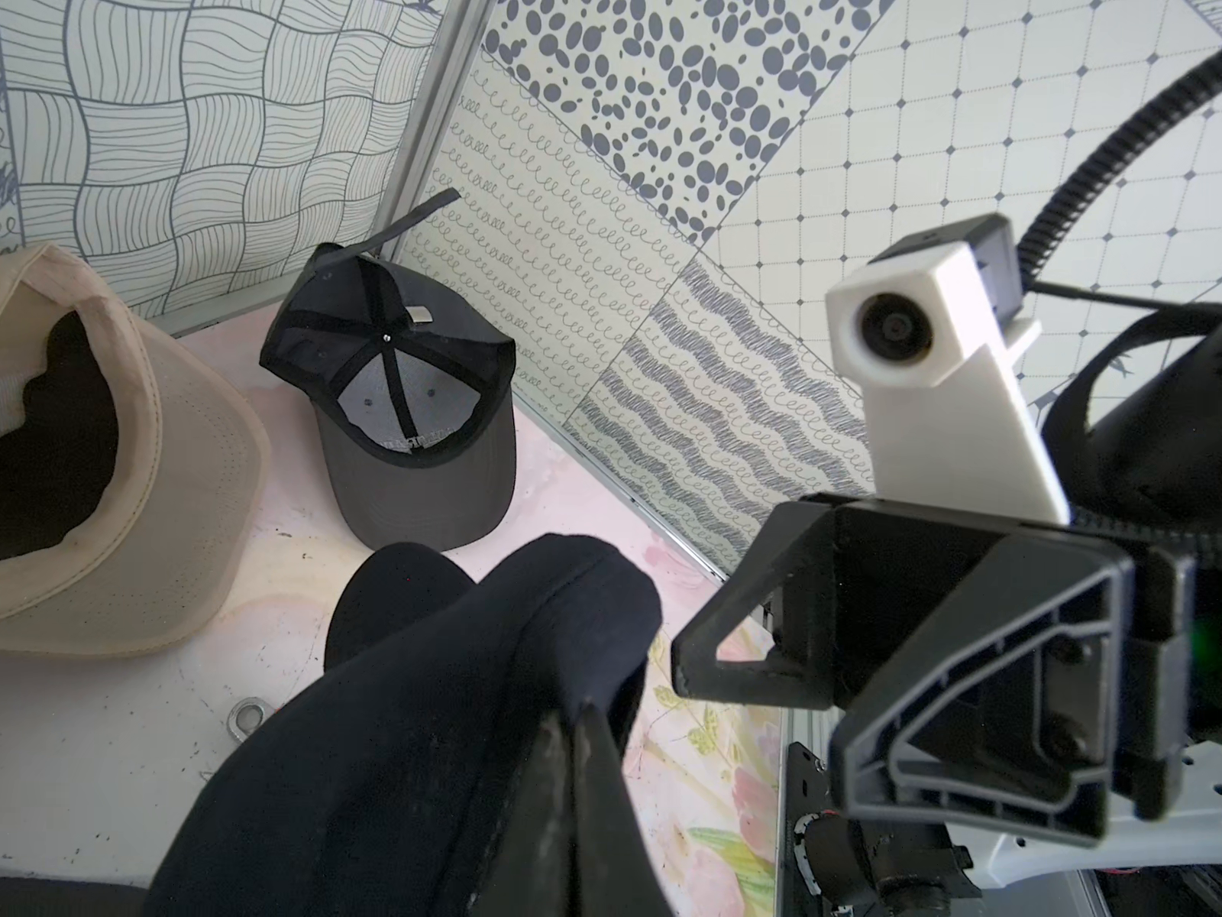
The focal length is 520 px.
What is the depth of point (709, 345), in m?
0.621
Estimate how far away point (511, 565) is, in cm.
11.1
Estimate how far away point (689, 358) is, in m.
0.639
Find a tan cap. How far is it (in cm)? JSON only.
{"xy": [60, 456], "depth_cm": 32.6}
